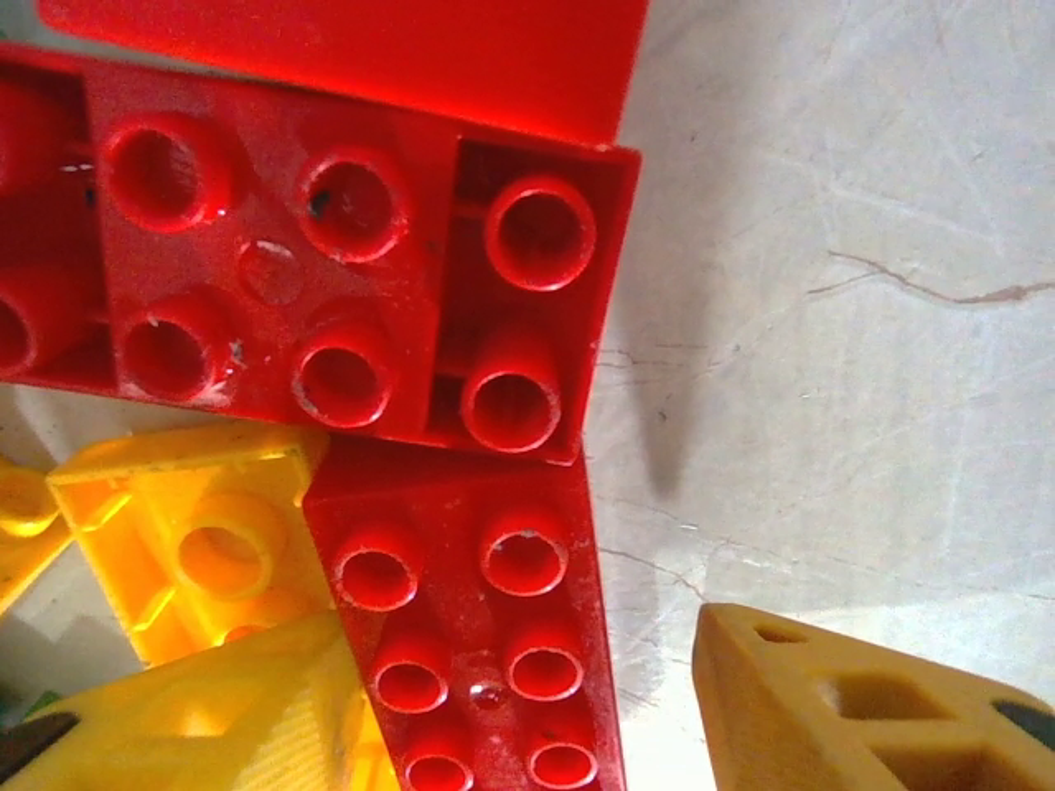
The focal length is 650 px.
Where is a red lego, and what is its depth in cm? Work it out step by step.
Position in the image: (470, 643)
Edge pixels: (346, 631), (602, 597)
Size in pixels = √((602 − 346)² + (631 − 597)²) = 258 px
Actual size ≈ 3.0 cm
Distance from the camera = focal length × actual size / size in pixels = 650 × 3.0 / 258 = 7.6 cm
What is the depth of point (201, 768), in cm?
5.5
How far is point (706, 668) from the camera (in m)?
0.087
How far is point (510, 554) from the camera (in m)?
0.070
